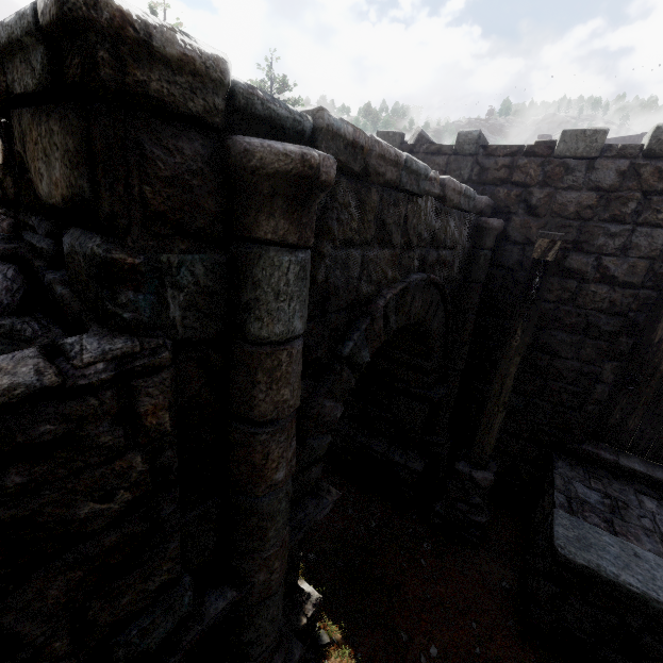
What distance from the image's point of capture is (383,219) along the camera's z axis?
285 cm

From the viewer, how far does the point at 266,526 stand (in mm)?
2233

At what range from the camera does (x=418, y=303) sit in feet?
13.2

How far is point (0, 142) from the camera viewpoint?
6.37ft

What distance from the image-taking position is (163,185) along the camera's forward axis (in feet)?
4.49

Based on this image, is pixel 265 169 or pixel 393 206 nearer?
pixel 265 169

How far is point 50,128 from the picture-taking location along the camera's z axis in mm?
1378

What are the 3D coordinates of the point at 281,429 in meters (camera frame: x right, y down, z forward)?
(-0.31, 0.59, 2.06)

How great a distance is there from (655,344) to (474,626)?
4.72 m

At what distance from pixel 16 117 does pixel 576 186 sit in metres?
6.04

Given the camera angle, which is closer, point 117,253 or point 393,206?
point 117,253

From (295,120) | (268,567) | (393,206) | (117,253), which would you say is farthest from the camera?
(393,206)

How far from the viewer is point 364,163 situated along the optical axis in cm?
236

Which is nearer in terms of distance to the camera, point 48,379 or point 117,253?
point 48,379

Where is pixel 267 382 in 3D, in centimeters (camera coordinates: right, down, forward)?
(-36, 28, 189)

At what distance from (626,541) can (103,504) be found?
18.7ft

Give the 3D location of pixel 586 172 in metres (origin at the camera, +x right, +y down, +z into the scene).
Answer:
(3.57, -2.22, 4.78)

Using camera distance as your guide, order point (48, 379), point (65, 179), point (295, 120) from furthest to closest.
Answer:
point (295, 120)
point (65, 179)
point (48, 379)

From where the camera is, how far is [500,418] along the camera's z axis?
5.00m

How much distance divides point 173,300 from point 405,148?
19.2 ft

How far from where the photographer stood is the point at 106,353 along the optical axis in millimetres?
1304

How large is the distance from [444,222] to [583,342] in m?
3.24

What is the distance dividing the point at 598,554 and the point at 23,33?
609 centimetres
